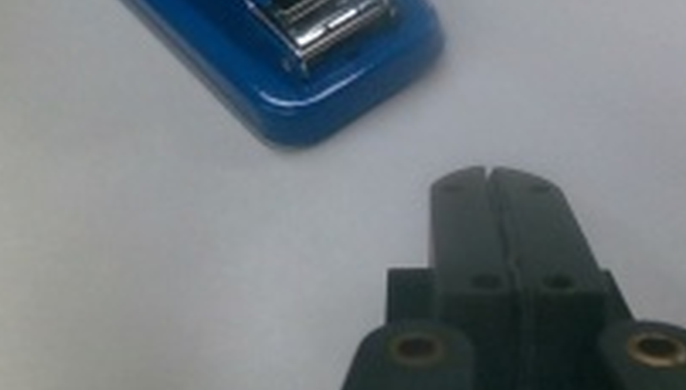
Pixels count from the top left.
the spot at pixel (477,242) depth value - 86mm
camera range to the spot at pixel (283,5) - 160mm
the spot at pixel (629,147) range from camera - 156mm
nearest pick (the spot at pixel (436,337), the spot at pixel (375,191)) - the spot at pixel (436,337)
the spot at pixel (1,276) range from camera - 154mm
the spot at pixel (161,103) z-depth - 175mm
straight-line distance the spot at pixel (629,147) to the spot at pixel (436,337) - 105mm
